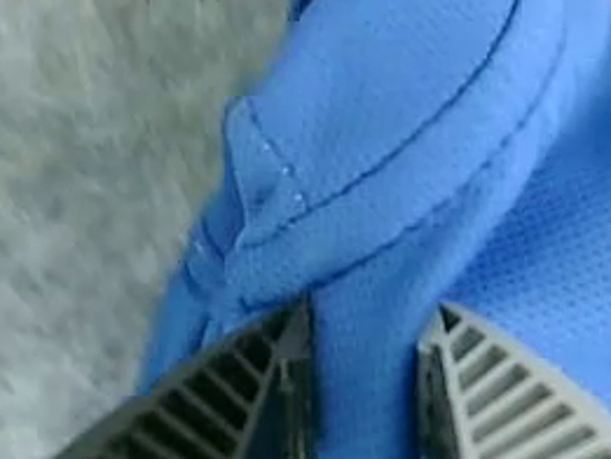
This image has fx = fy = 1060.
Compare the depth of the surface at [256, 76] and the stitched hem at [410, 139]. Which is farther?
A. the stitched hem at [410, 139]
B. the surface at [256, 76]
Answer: B.
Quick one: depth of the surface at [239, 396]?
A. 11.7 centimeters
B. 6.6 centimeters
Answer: A.
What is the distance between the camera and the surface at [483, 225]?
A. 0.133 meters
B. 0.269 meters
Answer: A.
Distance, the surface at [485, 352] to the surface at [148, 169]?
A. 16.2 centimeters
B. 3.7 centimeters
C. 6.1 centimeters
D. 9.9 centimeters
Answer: C.
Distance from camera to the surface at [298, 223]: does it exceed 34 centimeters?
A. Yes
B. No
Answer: B.
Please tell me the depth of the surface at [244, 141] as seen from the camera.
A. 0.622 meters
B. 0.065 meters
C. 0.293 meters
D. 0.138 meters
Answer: D.
